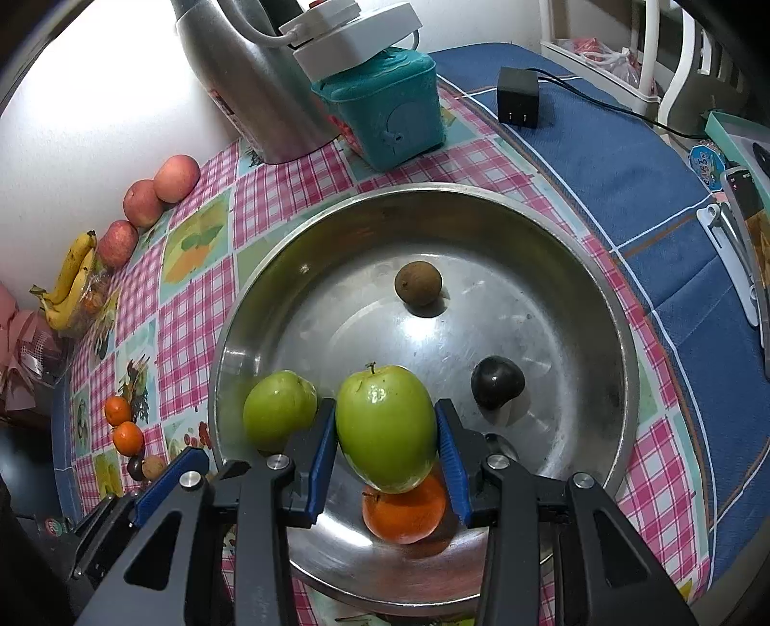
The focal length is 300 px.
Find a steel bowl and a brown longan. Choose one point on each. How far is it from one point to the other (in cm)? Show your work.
Steel bowl: pixel (620, 367), depth ≈ 10.0 cm
Brown longan: pixel (417, 284), depth ≈ 15.2 cm
Gap across the image ≈ 9.7 cm
Depth gap = 15.2 - 10.0 = 5.2 cm
Distance = sqrt(gap across the image^2 + depth gap^2) = sqrt(9.7^2 + 5.2^2) = 11.0 cm
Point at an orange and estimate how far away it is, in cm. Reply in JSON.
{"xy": [407, 507], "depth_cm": 11.0}
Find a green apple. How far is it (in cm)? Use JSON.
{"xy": [385, 427], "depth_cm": 9.4}
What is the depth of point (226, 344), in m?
0.165
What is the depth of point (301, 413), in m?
0.144
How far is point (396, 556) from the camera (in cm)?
12.4
